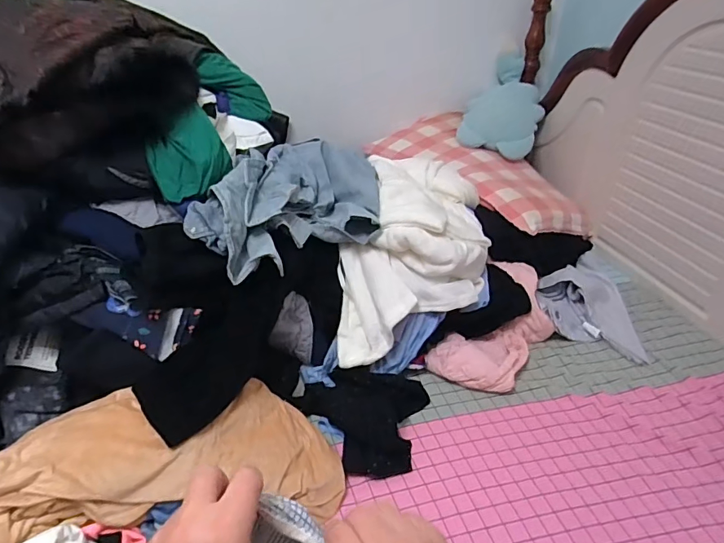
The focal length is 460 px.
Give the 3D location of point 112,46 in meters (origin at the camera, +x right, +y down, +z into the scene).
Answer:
(-0.487, -0.441, 0.903)

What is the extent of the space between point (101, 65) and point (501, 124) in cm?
122.9

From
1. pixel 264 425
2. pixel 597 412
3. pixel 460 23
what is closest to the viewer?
pixel 264 425

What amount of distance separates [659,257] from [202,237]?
1.23m

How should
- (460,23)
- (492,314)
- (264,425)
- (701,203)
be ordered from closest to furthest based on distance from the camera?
1. (264,425)
2. (492,314)
3. (701,203)
4. (460,23)

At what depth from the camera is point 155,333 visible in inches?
30.43

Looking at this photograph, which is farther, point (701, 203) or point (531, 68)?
point (531, 68)

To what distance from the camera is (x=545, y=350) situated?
109.5 cm

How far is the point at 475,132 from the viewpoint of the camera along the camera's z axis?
5.305 ft

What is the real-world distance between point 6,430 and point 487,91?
1.67 meters

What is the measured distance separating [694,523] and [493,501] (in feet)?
1.04

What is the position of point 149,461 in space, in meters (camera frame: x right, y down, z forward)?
(-0.308, 0.276, 0.669)

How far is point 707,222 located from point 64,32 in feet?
4.88

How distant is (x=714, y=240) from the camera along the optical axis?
3.783 feet

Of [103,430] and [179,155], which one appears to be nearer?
[103,430]

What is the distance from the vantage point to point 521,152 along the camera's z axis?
1532mm

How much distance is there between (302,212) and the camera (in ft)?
3.16

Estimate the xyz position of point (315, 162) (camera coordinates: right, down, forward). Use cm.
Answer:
(-10.7, -24.9, 105.5)

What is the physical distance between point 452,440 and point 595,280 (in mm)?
658

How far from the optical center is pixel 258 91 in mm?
1111

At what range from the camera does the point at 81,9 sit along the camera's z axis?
911 millimetres

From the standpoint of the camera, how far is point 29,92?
0.75 meters
